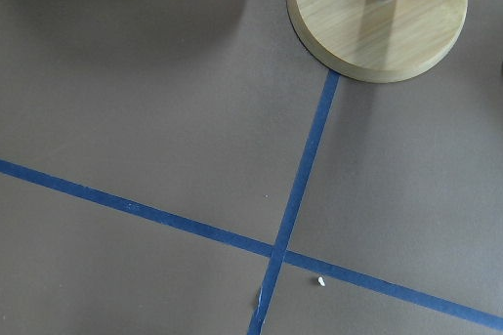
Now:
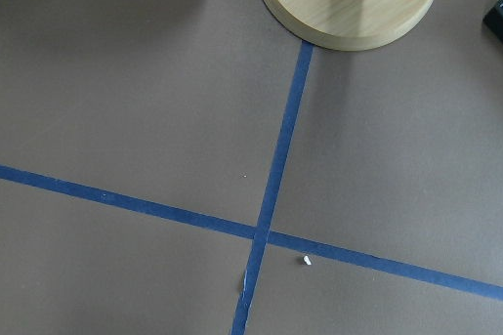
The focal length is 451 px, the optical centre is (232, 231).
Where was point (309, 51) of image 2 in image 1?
[335, 80]
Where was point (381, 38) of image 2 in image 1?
[405, 73]
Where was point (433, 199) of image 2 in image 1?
[446, 230]
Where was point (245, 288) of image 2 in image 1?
[260, 304]
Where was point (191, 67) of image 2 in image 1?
[222, 88]
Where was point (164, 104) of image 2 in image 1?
[193, 121]
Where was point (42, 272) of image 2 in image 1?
[65, 275]
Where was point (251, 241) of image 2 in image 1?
[268, 259]
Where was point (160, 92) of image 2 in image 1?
[190, 109]
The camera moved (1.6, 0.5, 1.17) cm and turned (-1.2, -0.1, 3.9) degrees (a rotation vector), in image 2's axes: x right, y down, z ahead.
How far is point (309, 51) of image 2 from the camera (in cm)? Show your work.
Match in image 1: (335, 80)
Lens distortion: small
Corrected for the turn = (335, 80) rotated by (1.2, 0.1, -3.9) degrees = (326, 63)
Parallax in x = 326 − 309 = 17 px
Pixels from centre = 326 − 232 = 94 px
Depth = (focal length × move right − pixels from centre × move ahead) / parallax = (451 × 1.6 − 94 × 1.17) / 17 = (721.6 − 109.98) / 17 = 611.62 / 17 = 36.0 cm
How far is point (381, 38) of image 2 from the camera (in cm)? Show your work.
Match in image 1: (405, 73)
Lens distortion: small
Corrected for the turn = (405, 73) rotated by (1.2, 0.1, -3.9) degrees = (396, 51)
Parallax in x = 396 − 381 = 15 px
Pixels from centre = 396 − 232 = 164 px
Depth = (focal length × move right − pixels from centre × move ahead) / parallax = (451 × 1.6 − 164 × 1.17) / 15 = (721.6 − 191.88) / 15 = 529.72 / 15 = 35.3 cm
